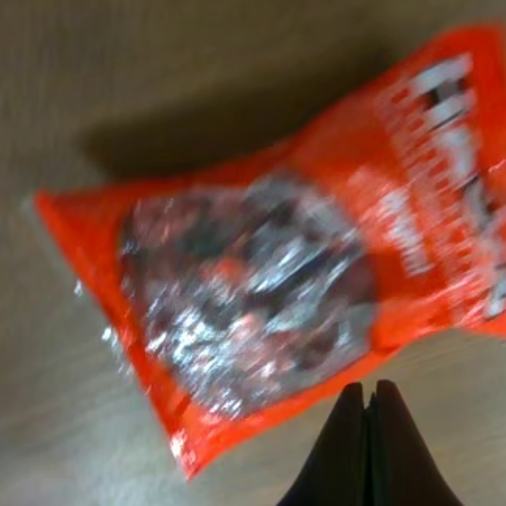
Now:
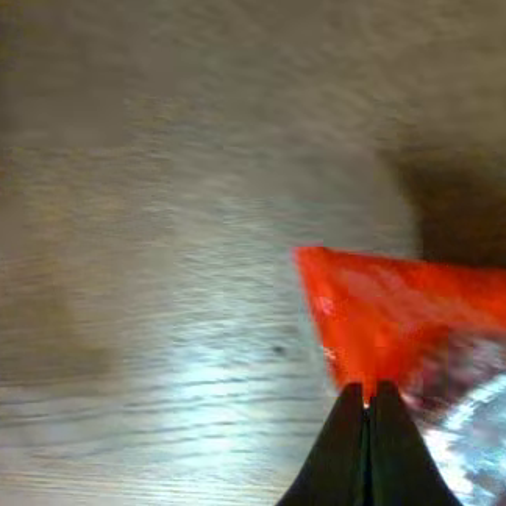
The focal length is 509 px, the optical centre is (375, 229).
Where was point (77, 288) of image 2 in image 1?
out of view
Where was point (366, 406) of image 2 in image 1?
on the gripper
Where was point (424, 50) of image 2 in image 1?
[164, 79]
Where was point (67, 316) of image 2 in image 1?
out of view
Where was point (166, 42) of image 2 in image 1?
out of view
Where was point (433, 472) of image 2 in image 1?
on the gripper
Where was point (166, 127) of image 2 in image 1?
out of view
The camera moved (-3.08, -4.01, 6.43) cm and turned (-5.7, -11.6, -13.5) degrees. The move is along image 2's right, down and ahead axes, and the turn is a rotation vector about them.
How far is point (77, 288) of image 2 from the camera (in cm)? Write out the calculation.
Same point in image 1: out of view, so can't triangulate
Depth ≈ 15.2 cm
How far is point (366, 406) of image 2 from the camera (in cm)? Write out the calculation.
Same point in image 1: it moves with the camera, so can't triangulate
Depth ≈ 8.2 cm
